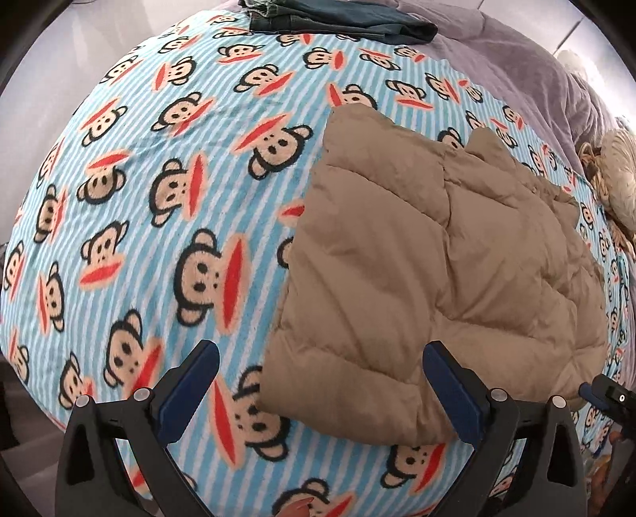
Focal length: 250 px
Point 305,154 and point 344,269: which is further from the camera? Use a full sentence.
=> Of point 305,154 and point 344,269, the more remote from the camera is point 305,154.
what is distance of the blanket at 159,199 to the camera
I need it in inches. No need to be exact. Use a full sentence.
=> The blanket at 159,199 lies at roughly 8 inches from the camera.
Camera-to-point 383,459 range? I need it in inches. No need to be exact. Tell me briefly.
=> Point 383,459 is at a depth of 6 inches.
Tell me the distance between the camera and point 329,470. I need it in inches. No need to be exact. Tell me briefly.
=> The z-distance from the camera to point 329,470 is 6 inches.
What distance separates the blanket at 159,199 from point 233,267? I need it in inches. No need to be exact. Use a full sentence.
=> In the real scene, the blanket at 159,199 and point 233,267 are separated by 4 inches, point to point.
